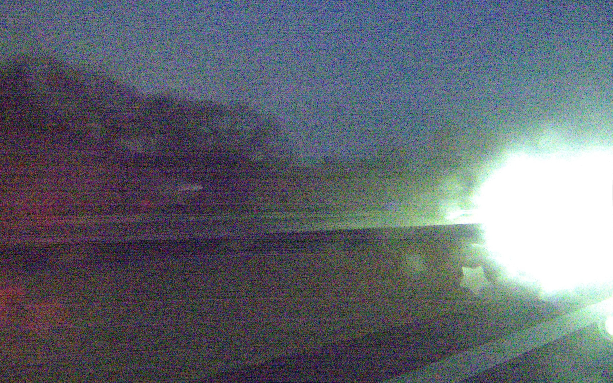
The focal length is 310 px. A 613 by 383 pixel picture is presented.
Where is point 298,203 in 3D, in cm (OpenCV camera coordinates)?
(-106, 93, 3143)

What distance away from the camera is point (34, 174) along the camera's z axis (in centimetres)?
2108

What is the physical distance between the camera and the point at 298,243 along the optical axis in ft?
18.3

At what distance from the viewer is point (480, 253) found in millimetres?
5008

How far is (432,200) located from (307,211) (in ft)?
68.2

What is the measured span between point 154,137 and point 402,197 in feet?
105

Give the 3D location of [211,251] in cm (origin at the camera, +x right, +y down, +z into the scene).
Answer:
(-150, 85, 484)

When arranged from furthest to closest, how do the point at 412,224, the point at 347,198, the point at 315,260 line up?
1. the point at 347,198
2. the point at 412,224
3. the point at 315,260

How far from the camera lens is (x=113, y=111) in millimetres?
32171

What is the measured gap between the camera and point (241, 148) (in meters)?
37.5

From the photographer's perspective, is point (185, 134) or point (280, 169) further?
point (185, 134)

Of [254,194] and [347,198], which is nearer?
[254,194]

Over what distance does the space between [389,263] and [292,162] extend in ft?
90.3

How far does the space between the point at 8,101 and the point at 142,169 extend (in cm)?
1854

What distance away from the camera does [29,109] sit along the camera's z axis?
31.2 meters

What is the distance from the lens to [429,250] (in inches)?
175

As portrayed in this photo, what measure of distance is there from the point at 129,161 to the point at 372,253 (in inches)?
967

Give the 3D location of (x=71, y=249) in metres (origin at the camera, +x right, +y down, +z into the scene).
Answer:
(-3.01, 0.68, 4.00)

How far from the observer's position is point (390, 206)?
3790 cm

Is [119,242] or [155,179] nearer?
[119,242]

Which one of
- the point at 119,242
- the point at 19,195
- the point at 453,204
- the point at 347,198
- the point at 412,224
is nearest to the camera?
the point at 119,242

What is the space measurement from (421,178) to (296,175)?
18.2 m

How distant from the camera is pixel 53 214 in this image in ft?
66.2
